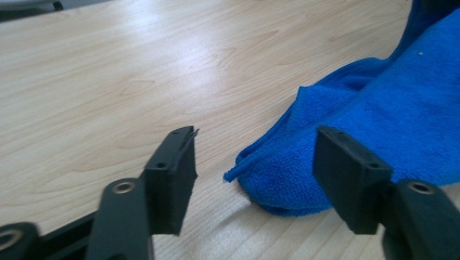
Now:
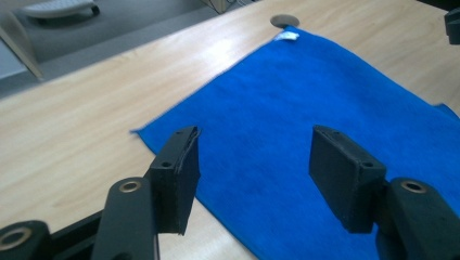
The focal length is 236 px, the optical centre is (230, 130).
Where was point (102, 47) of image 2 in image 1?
hidden
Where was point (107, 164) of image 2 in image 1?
[15, 122]
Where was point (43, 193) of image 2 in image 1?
out of view
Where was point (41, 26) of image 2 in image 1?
out of view
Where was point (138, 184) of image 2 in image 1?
on the gripper
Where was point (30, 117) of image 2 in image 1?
out of view
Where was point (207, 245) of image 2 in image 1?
hidden
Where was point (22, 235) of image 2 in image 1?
on the gripper
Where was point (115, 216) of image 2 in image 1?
on the gripper
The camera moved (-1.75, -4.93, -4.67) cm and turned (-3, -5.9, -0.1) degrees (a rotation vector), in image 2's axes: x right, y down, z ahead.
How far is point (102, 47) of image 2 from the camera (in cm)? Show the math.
Same point in image 1: hidden, so can't triangulate
Depth by eye ≈ 135.3 cm
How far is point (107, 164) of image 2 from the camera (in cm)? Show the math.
Same point in image 1: (15, 122)
Lens distortion: small
Without the rotation = (15, 122) rotated by (3, 5.9, 0.1) degrees = (55, 110)
Disparity in y = 110 - 164 = -54 px
Pixels from centre = 110 - 130 = -20 px
Depth = (focal length * move down - pixels from centre * move ahead) / disparity = (236 * (-4.93) - (-20) * (-4.67)) / (-54) = (-1163.48 - 93.4) / (-54) = -1256.88 / (-54) = 23.3 cm
